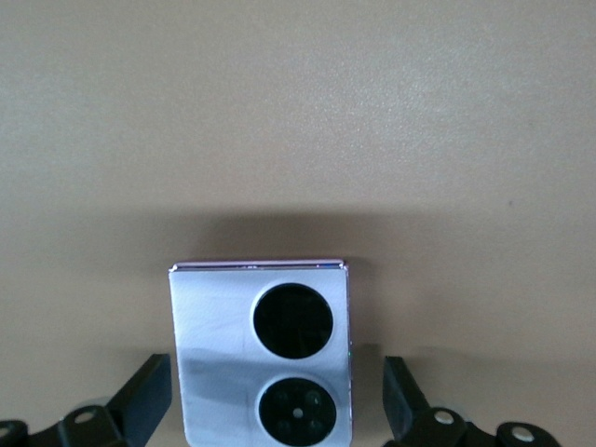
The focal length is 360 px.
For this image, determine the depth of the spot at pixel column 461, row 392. 156 millimeters.
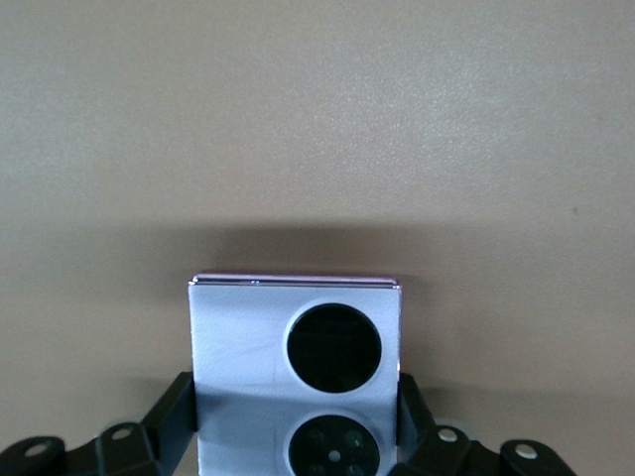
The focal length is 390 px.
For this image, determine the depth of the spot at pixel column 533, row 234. 134 millimeters.
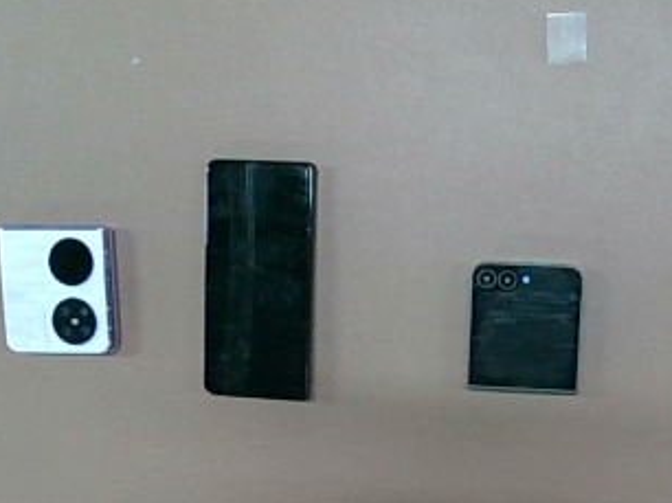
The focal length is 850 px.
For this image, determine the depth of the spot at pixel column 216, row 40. 580 millimeters.
